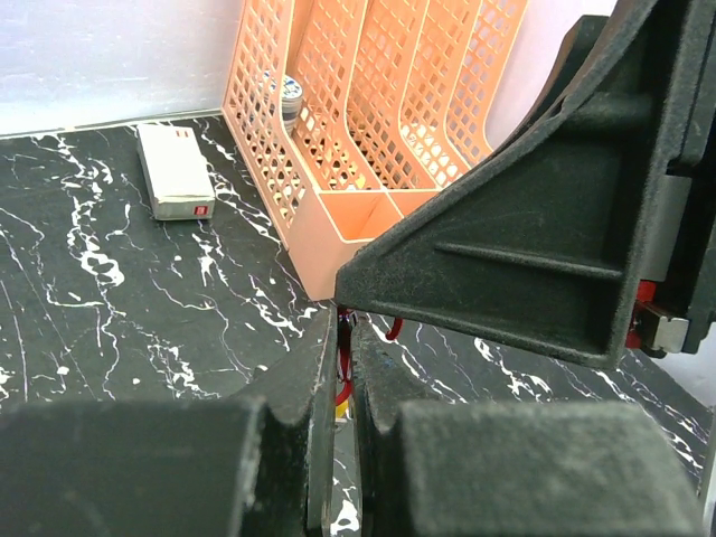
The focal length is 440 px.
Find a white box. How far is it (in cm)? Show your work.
Pixel: (180, 187)
Edges: (146, 178), (206, 164)
Apparent size = √((206 - 146)² + (178 - 164)²) = 62 px
Physical size ≈ 6.2 cm
Depth = focal length × physical size / apparent size = 440 × 6.2 / 62 = 44.0 cm
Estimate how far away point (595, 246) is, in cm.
11.6
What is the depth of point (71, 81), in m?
0.450
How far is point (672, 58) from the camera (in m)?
0.096
